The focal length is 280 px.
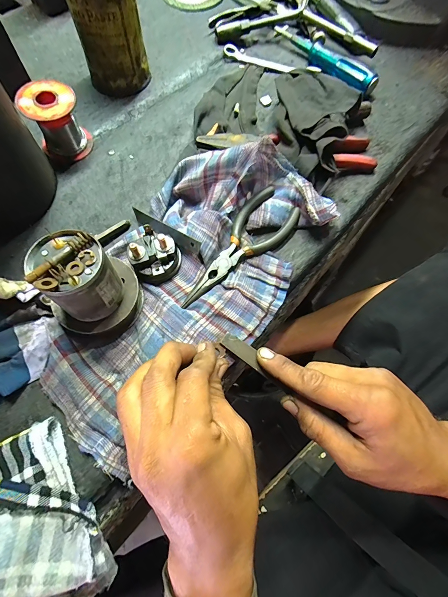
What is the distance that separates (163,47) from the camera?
1.334 feet

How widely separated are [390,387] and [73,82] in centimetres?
49.6

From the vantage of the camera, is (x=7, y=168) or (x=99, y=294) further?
(x=7, y=168)

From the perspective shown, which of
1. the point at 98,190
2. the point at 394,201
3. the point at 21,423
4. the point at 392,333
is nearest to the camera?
the point at 21,423

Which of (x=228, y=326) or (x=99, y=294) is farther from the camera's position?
(x=228, y=326)

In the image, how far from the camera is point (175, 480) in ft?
0.51

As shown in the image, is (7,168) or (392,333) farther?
(392,333)

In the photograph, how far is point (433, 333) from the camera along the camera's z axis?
0.41 m

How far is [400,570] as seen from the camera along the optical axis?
0.952ft

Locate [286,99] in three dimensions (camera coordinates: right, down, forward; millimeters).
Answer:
(71, -226, 321)

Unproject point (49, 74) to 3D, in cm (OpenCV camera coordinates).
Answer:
(-23.0, -29.6, 37.3)

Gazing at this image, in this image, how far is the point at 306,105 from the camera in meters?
0.31

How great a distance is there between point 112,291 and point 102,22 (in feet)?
0.97

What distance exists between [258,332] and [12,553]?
8.74 inches

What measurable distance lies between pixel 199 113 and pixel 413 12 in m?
0.38

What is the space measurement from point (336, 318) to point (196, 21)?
0.53 m

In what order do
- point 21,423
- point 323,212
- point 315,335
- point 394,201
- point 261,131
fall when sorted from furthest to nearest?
point 394,201 > point 315,335 > point 261,131 > point 323,212 > point 21,423

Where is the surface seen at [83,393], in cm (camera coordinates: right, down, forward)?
(-10.8, 7.3, 21.7)

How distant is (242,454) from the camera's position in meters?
0.18

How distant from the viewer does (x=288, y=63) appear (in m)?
0.40

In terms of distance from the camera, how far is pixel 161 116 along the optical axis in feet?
1.16

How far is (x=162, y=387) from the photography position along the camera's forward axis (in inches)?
7.27

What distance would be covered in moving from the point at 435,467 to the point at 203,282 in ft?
0.72
